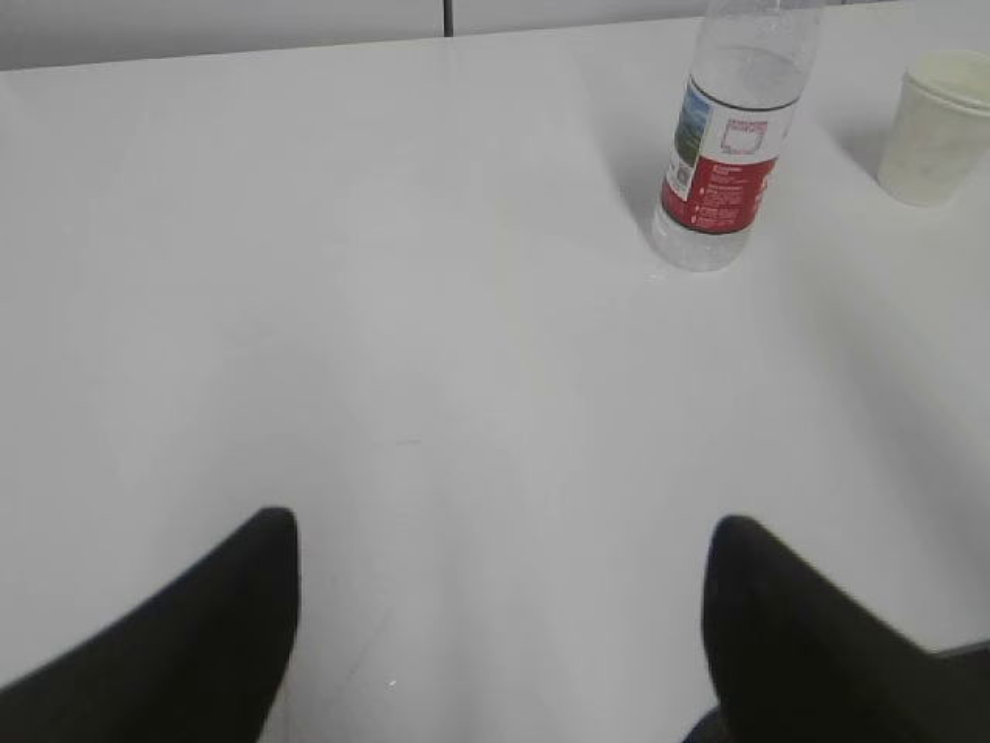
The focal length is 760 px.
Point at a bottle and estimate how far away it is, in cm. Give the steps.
Pixel: (729, 147)
Edges: (679, 114), (783, 142)
Size in pixels = sqrt((783 - 679)^2 + (142 - 114)^2) = 108 px
Real size ≈ 6.2 cm
Distance from the camera = focal length * real size / size in pixels = 760 * 6.2 / 108 = 43.6 cm
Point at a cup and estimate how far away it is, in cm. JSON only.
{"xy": [936, 127], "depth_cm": 48.9}
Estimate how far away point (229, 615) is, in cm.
9.2
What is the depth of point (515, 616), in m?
0.34
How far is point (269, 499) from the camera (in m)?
0.38
